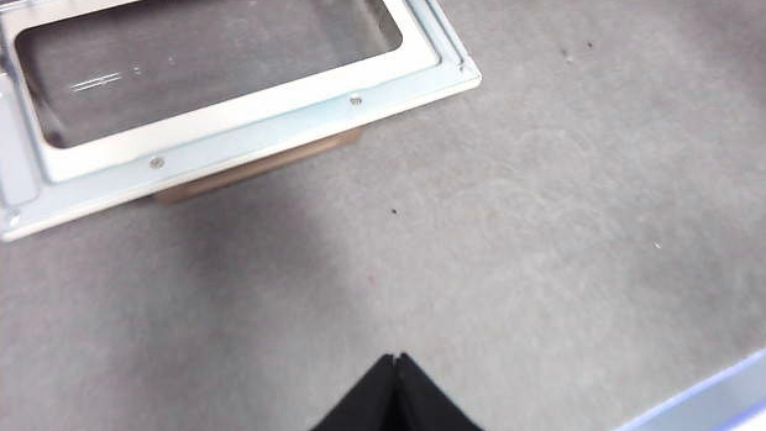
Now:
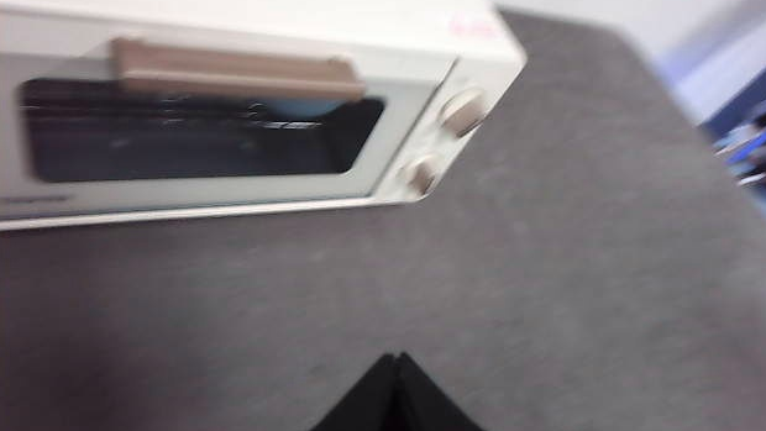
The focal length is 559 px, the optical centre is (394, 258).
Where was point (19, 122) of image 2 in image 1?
out of view
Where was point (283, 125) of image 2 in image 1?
out of view
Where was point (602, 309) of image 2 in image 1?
[713, 10]
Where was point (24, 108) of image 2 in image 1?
out of view
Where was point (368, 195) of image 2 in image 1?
out of view
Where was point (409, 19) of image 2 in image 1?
out of view
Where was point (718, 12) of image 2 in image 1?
out of view
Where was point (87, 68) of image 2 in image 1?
out of view
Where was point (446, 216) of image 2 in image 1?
out of view
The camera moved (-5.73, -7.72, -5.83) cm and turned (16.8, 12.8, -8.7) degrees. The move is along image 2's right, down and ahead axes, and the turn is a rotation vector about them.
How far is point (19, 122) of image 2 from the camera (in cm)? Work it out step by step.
Same point in image 1: out of view, so can't triangulate
Estimated depth ≈ 30.6 cm
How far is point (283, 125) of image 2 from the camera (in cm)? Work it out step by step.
Same point in image 1: out of view, so can't triangulate
Estimated depth ≈ 38.4 cm
